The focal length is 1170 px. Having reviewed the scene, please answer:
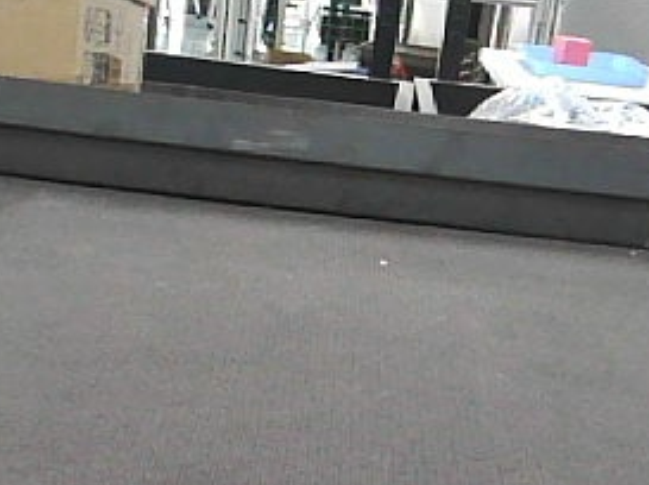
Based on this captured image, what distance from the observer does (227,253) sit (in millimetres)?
784

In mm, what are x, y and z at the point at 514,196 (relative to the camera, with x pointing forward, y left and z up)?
(893, -142, 34)

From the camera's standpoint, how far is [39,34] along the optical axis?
2.961ft

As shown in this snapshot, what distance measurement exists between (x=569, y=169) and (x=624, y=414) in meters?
0.32

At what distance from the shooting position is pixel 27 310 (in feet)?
2.12

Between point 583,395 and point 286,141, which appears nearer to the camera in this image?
point 583,395

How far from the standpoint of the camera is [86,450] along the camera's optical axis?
0.50 metres

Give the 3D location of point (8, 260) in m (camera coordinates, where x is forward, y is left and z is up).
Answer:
(0.722, 0.194, -0.011)

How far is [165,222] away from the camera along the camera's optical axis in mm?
834

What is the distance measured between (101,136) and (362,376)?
37.7cm

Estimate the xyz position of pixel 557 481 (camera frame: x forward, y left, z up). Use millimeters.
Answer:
(520, -102, -106)

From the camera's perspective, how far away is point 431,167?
34.88 inches

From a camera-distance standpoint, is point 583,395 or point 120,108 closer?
point 583,395

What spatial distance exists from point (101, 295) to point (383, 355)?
17.0cm

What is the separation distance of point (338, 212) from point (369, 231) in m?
0.04

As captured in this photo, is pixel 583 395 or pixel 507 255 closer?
pixel 583 395

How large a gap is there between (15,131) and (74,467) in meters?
0.47

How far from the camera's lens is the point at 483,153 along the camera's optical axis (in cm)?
88.0

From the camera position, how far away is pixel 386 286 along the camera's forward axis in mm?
754

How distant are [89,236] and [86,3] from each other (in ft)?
0.74

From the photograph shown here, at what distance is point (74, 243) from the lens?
77.1cm
